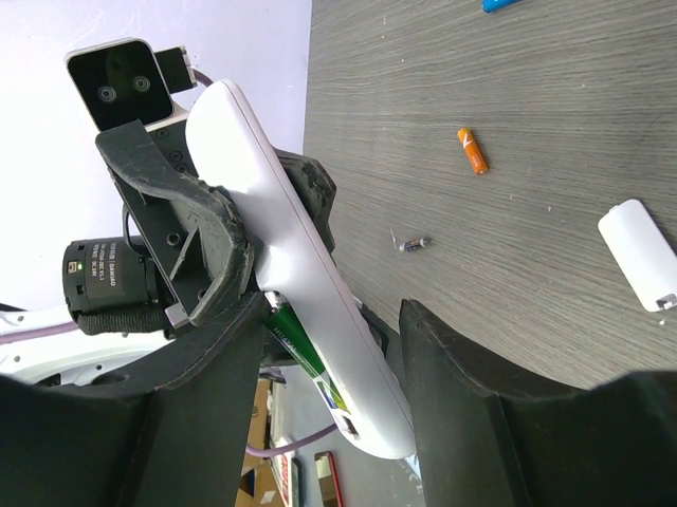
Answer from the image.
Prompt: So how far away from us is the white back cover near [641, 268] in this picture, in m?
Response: 0.221 metres

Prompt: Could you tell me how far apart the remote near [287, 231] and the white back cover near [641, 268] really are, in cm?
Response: 20.2 centimetres

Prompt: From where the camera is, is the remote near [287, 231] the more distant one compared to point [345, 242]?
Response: No

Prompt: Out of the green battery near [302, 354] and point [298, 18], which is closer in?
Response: The green battery near [302, 354]

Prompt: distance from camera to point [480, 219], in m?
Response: 0.336 metres

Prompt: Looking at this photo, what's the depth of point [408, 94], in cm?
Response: 41.7 centimetres

